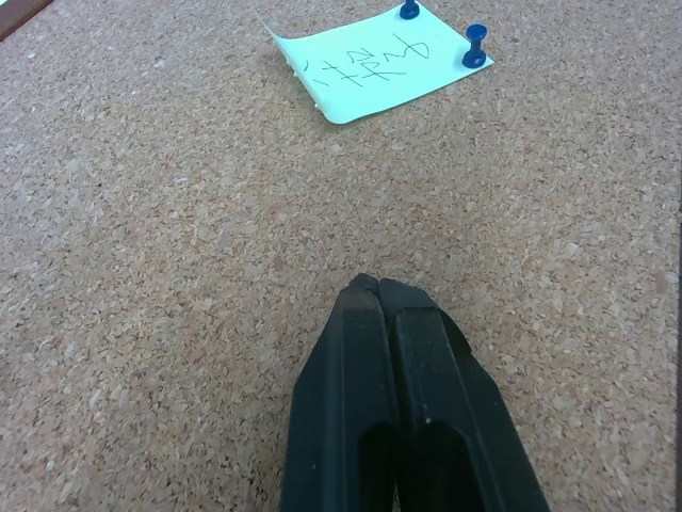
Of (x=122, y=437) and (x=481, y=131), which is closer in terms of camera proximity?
(x=122, y=437)

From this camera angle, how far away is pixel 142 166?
133 millimetres

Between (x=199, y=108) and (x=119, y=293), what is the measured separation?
0.233ft

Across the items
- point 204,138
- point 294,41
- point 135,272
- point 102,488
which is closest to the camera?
point 102,488

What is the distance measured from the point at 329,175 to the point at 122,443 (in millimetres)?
86

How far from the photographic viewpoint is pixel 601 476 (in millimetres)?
82

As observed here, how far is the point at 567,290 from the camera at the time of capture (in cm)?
10.2

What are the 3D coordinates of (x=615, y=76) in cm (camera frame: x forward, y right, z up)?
(13.9, 9.2, 6.1)

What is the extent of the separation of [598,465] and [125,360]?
0.107 meters

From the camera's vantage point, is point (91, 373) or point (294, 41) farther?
point (294, 41)

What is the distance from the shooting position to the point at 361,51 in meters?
0.154

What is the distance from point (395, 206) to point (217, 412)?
70 millimetres

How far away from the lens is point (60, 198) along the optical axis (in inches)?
5.06

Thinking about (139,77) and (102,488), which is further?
(139,77)

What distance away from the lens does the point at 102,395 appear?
0.097 m

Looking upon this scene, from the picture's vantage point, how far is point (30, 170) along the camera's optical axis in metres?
0.136

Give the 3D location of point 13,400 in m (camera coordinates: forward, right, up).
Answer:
(0.098, -0.077, -0.034)

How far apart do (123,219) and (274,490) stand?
0.283 feet

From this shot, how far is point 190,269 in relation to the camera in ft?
0.369

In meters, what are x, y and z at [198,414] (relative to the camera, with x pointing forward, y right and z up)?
(0.093, -0.032, -0.035)

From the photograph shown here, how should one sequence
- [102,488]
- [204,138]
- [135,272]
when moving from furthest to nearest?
[204,138]
[135,272]
[102,488]

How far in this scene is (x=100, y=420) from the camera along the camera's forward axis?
0.309ft

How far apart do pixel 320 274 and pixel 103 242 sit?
6.4 centimetres
